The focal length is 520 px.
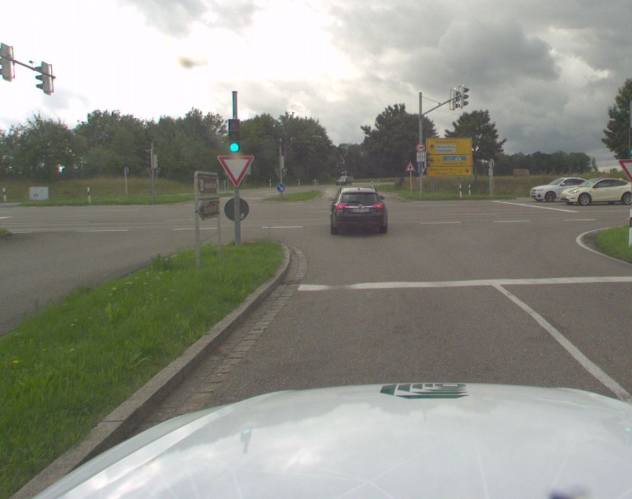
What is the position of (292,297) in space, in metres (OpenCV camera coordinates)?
(-0.26, 0.65, 7.78)

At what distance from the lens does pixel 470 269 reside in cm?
954

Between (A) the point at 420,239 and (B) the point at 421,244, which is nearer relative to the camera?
(B) the point at 421,244

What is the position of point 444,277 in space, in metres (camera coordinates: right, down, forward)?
(2.27, 0.49, 8.90)

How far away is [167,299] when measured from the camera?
22.2ft

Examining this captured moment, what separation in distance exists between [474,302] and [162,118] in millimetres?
79970

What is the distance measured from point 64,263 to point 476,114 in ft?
156

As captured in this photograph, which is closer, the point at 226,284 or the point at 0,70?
the point at 226,284

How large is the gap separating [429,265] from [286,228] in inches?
376

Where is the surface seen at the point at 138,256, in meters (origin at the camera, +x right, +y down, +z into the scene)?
(-3.96, 0.10, 13.31)

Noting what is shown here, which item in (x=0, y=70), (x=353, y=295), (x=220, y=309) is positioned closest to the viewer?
(x=220, y=309)

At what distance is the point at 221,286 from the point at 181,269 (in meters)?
2.25

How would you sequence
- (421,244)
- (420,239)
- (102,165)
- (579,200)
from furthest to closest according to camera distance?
(102,165) > (579,200) > (420,239) > (421,244)

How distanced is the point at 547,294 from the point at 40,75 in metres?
23.6

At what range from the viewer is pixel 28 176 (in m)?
62.2

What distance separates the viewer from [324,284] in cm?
882

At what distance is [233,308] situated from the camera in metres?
6.60

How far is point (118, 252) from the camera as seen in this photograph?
14.1 meters

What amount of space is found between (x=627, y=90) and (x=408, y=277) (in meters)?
48.1

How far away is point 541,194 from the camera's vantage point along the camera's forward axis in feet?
105

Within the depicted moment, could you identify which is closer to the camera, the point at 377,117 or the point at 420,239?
the point at 420,239

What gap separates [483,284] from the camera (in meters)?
8.06

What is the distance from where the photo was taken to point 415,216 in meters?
23.0
